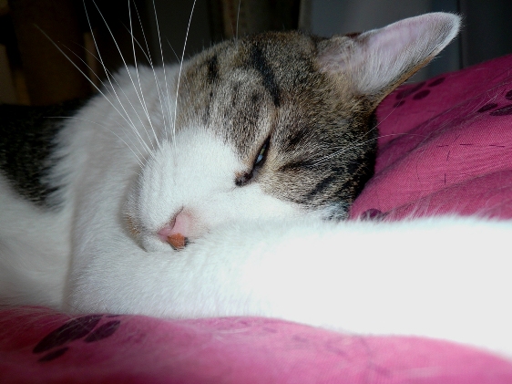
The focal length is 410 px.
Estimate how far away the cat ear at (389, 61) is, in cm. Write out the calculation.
Edge pixels: (317, 62), (460, 25)
Actual size ≈ 7.8 cm
Size in the image = sqrt((460 - 317)^2 + (62 - 25)^2) = 148 px
Depth = focal length * actual size / size in the image = 410 * 7.8 / 148 = 21.6 cm
